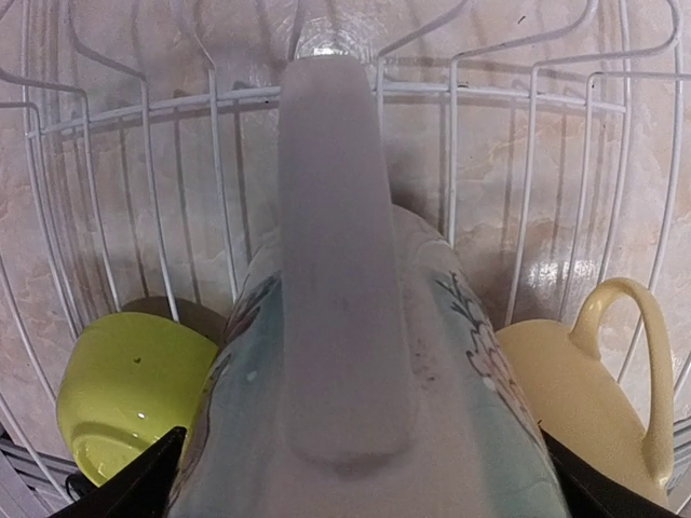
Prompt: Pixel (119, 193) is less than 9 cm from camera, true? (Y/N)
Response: N

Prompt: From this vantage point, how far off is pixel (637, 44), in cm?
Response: 13.4 cm

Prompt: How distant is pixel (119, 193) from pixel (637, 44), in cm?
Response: 27.7 cm

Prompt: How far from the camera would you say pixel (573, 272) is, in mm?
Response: 178 mm

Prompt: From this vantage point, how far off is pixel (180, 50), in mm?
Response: 142 mm

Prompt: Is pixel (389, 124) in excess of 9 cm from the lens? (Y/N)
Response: Y

